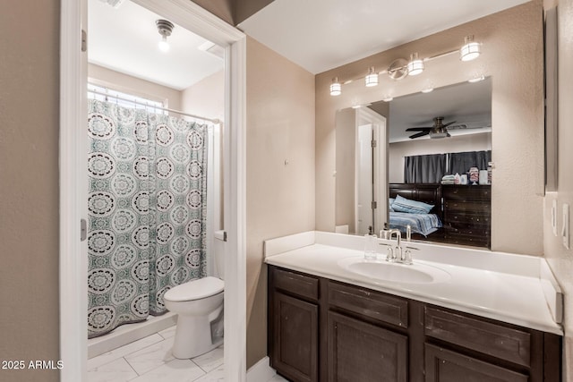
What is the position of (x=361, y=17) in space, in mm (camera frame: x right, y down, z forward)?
(426, -990, 1489)

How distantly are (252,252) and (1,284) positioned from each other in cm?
111

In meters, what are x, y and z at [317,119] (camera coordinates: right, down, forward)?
(0.26, -0.61, 2.21)

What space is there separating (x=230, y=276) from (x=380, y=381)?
3.14ft

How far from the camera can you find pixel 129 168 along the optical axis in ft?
7.54

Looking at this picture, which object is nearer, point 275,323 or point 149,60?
point 275,323

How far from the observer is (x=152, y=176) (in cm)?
246

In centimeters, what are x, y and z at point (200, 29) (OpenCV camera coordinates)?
(-48, -90, 145)

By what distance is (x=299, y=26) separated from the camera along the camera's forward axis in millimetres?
1580

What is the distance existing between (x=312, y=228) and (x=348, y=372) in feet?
3.46

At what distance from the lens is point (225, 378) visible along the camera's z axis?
1.63m

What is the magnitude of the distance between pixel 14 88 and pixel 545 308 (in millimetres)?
2089

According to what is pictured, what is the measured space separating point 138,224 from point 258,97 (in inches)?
62.3

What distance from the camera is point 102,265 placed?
2145 millimetres

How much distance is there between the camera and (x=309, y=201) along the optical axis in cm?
217

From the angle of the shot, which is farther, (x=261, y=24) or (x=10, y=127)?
(x=261, y=24)

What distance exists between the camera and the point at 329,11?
1.45 meters

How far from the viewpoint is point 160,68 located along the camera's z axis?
8.82 feet

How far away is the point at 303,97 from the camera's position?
6.95 feet

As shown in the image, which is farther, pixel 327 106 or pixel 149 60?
pixel 149 60

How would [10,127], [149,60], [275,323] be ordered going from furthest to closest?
[149,60] → [275,323] → [10,127]

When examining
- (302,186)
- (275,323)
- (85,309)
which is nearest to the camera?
(85,309)

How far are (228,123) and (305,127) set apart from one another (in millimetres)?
732
